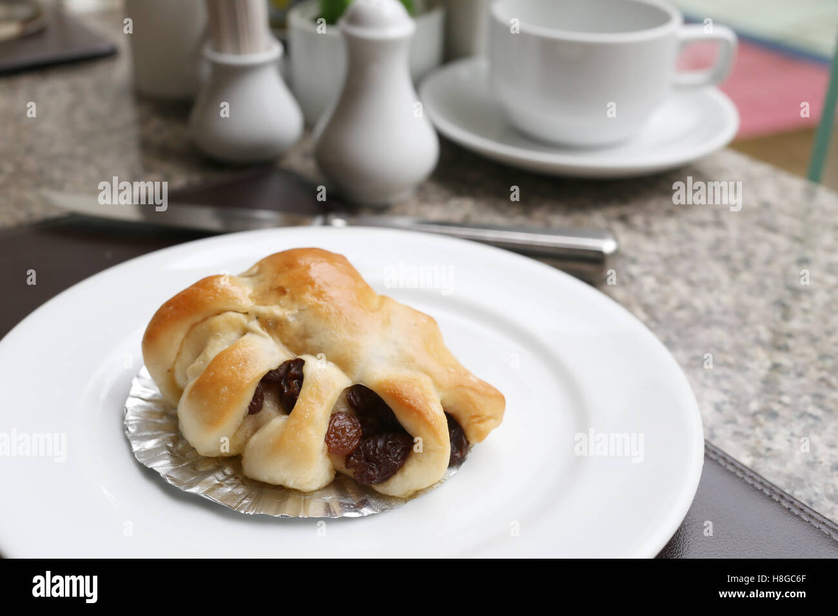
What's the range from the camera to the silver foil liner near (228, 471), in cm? 33.2 cm
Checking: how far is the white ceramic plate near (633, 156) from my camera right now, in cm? 49.3 cm
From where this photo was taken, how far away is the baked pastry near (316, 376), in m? 0.334 m
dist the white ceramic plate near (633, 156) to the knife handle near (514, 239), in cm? 8.9 cm
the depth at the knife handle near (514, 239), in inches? 17.0 in
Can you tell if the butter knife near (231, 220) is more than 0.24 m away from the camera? yes
